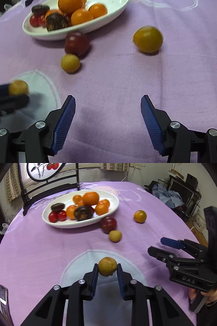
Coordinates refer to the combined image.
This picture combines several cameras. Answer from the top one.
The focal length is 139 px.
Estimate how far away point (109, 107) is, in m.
0.146
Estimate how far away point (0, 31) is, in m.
0.363
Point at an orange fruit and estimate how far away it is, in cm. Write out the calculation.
Position in the image: (147, 39)
Edges: (140, 27), (156, 52)
Apparent span = sqrt((156 - 140)**2 + (52 - 27)**2) = 30 px
Real span ~ 4.0 cm
Distance from the camera = focal length * real span / apparent span = 139 * 4.0 / 30 = 18.5 cm
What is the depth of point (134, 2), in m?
0.306
